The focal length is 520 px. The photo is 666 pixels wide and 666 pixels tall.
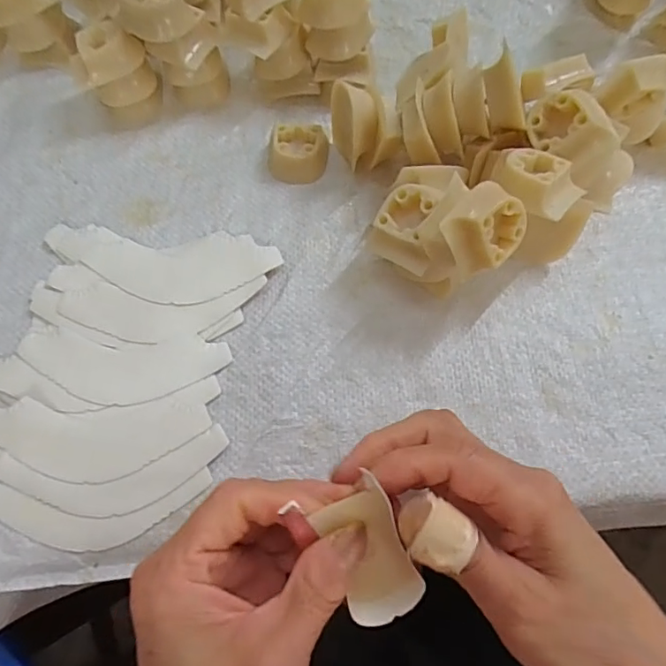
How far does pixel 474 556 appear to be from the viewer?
0.181 meters

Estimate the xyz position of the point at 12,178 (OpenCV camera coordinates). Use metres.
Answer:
(-0.208, -0.100, 0.338)

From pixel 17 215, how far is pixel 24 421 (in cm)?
13.8

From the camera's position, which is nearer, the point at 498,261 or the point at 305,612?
the point at 305,612

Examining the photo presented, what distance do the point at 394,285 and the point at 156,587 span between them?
0.666 feet

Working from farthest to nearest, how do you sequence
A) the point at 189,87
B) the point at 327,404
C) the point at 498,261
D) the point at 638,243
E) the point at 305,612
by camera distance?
the point at 189,87, the point at 638,243, the point at 327,404, the point at 498,261, the point at 305,612

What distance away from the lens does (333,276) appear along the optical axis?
313mm

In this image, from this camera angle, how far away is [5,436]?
0.902 ft

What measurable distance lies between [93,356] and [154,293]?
0.160 ft

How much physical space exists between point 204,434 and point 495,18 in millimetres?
360

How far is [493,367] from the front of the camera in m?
0.295

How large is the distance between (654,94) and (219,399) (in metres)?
0.296

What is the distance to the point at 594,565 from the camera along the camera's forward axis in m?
0.181

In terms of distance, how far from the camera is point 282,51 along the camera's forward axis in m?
0.338

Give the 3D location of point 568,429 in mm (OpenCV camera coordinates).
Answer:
(128, 53, 282)

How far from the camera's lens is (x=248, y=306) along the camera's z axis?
1.008 ft

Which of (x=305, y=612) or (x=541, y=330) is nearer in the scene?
(x=305, y=612)

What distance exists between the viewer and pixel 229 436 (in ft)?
0.915

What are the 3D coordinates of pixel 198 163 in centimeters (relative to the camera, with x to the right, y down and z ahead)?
(-8.9, -11.2, 34.3)

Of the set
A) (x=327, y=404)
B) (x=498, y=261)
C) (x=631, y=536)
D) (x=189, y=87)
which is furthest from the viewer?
(x=631, y=536)

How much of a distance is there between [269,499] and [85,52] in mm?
294

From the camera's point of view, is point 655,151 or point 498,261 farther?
point 655,151

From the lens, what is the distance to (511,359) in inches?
11.67
